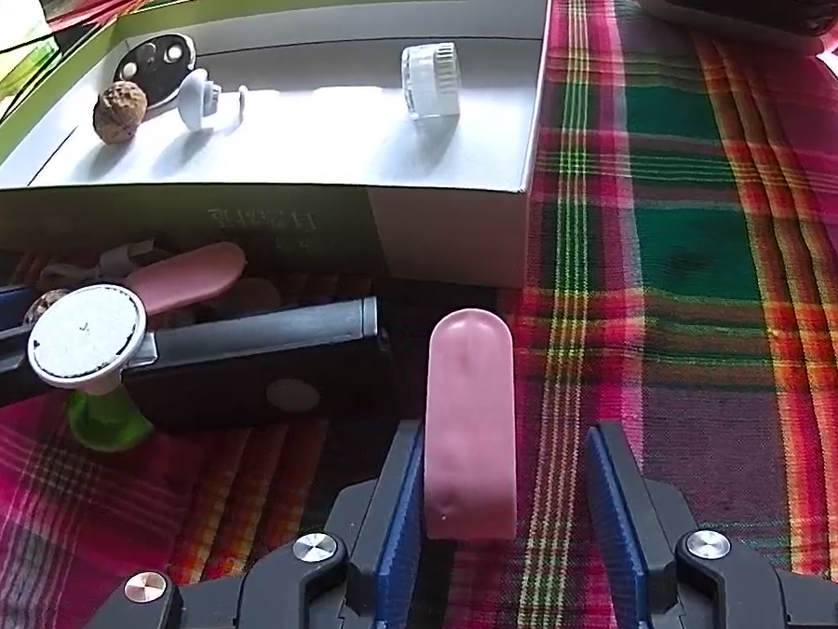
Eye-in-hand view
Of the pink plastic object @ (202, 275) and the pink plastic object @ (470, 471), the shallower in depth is the pink plastic object @ (470, 471).
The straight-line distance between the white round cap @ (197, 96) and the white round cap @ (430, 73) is 4 in.
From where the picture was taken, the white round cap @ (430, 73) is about 7 in away.
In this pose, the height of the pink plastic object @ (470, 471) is 1 in.
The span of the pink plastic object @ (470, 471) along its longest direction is 2 in.
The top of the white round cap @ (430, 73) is 1 in above the tabletop.
